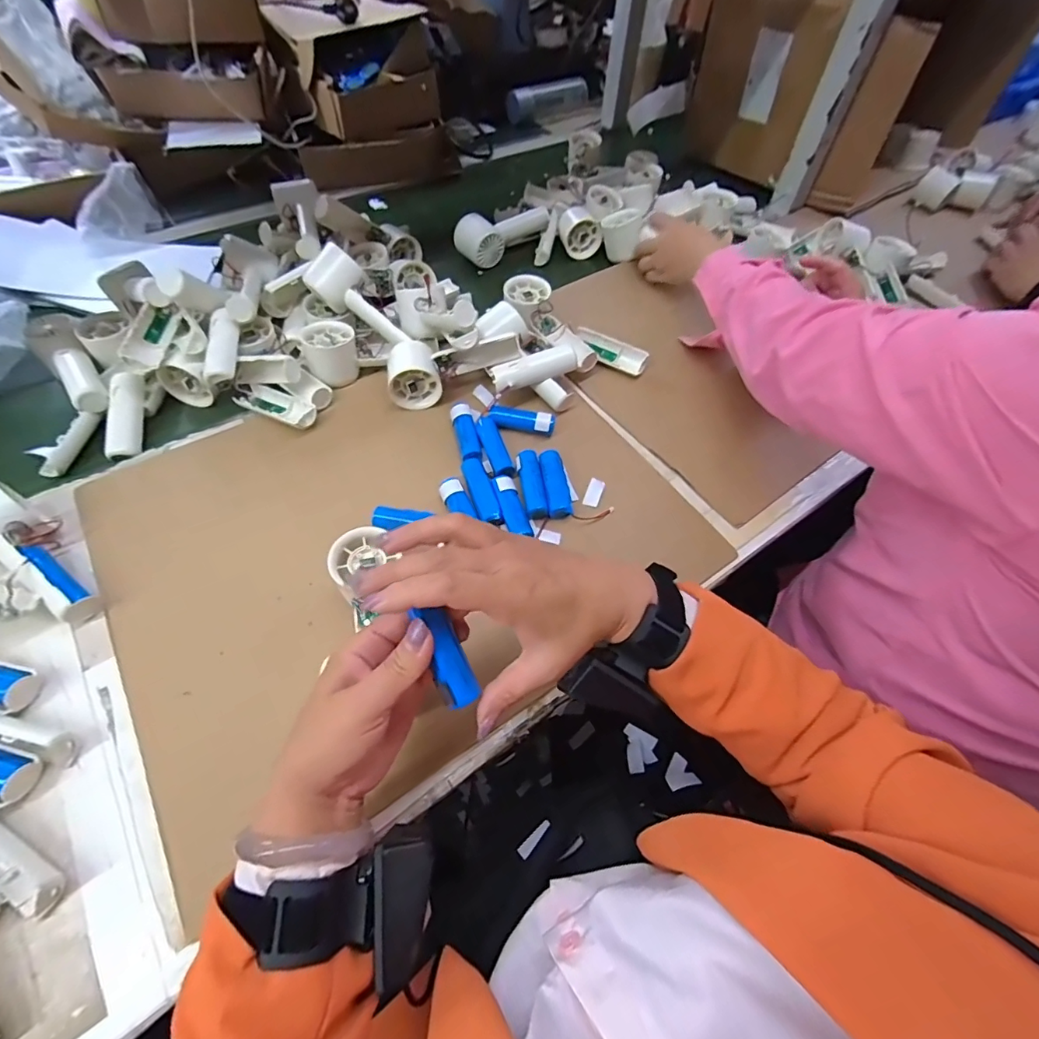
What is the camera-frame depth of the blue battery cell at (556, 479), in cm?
49.7
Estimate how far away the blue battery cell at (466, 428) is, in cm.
52.3
